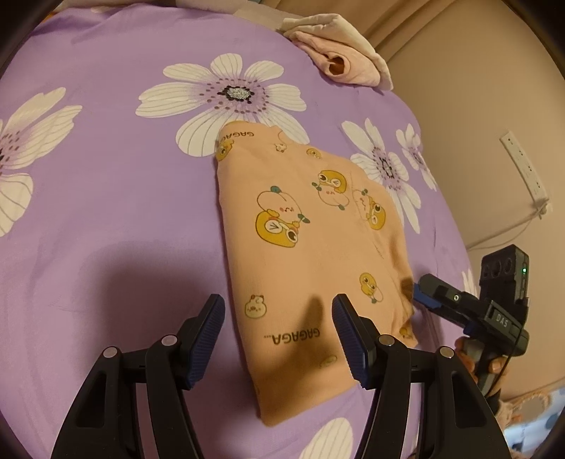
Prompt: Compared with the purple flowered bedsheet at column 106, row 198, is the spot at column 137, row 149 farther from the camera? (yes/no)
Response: Yes

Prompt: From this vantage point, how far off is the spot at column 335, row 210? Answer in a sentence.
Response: The distance between the lens and the spot at column 335, row 210 is 19.1 centimetres.

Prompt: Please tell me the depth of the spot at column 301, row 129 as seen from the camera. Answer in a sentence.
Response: The distance between the camera and the spot at column 301, row 129 comes out to 27.0 centimetres.

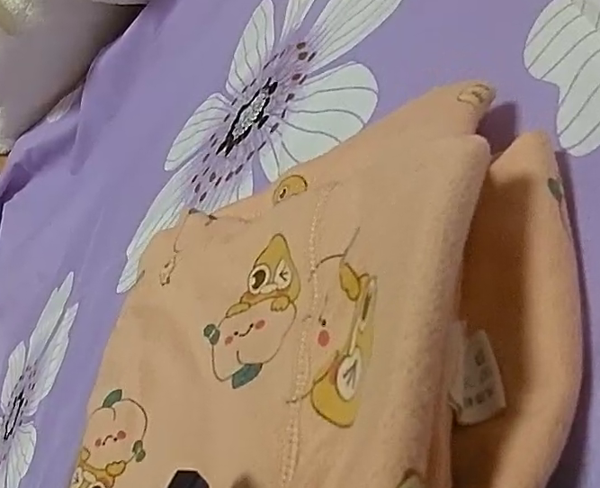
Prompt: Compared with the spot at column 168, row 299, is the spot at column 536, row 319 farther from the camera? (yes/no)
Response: No

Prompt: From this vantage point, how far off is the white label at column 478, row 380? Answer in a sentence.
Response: The distance between the lens and the white label at column 478, row 380 is 10.5 centimetres.

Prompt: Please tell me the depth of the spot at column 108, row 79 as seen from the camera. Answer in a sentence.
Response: The distance between the camera and the spot at column 108, row 79 comes out to 52.6 centimetres.

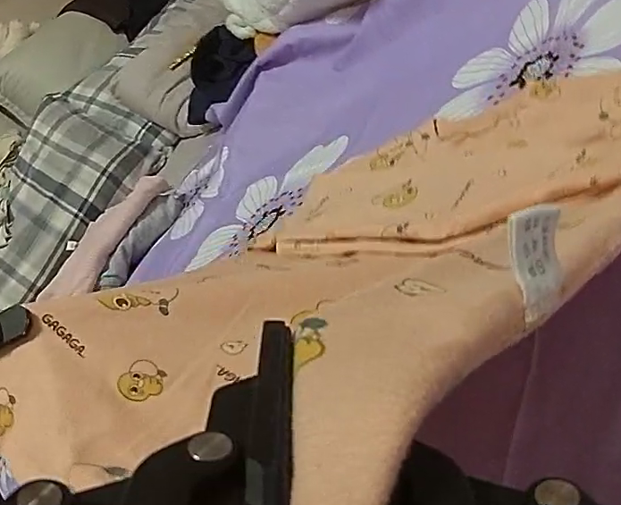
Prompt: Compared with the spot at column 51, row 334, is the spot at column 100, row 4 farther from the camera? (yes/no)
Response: Yes

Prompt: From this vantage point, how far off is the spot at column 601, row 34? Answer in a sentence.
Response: The distance between the lens and the spot at column 601, row 34 is 41.9 centimetres.

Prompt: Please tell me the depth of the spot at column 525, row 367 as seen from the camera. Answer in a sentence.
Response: The distance between the camera and the spot at column 525, row 367 comes out to 26.8 centimetres.

